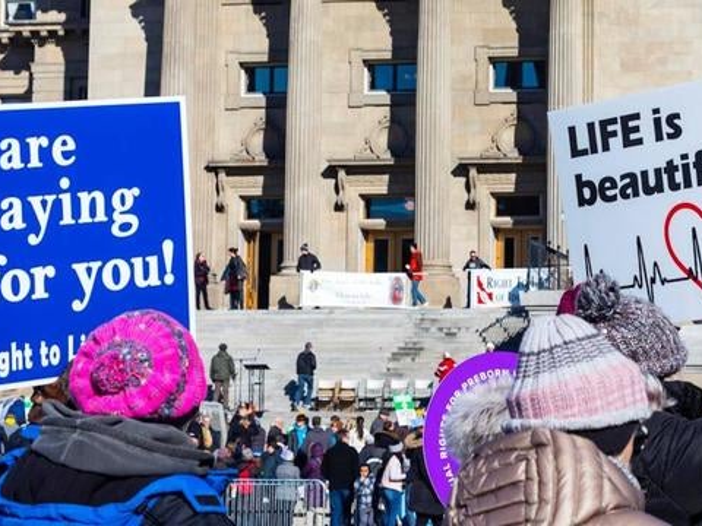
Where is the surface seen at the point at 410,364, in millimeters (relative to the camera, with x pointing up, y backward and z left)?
(-2316, -45816, -1350)

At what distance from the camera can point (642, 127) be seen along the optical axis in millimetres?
9464

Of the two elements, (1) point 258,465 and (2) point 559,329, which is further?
(1) point 258,465

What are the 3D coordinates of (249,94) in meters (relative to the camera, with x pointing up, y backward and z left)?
(4.86, -57.81, 2.92)

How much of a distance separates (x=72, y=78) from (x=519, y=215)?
15.6 m

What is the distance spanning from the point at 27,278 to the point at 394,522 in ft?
56.9

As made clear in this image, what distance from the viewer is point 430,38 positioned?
54.3 metres

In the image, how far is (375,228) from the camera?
56408 mm

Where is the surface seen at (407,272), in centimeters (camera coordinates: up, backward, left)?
(-24, -5132, -144)

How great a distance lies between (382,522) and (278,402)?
61.6 ft

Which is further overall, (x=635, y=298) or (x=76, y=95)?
(x=76, y=95)

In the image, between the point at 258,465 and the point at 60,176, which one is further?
the point at 258,465

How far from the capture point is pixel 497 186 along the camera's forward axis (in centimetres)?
5526

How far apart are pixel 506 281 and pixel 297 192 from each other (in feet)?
25.0

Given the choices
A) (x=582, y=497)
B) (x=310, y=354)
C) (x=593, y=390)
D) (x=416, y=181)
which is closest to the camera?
(x=582, y=497)

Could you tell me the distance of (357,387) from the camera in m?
44.1

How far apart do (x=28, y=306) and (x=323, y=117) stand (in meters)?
48.4

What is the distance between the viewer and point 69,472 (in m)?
5.35

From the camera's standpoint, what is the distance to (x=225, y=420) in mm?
34527

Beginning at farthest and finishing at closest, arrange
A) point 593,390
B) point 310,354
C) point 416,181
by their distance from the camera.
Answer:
point 416,181 > point 310,354 > point 593,390

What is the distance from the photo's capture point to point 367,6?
188 feet

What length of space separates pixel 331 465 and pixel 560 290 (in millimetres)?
21471

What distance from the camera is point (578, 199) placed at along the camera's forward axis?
959cm
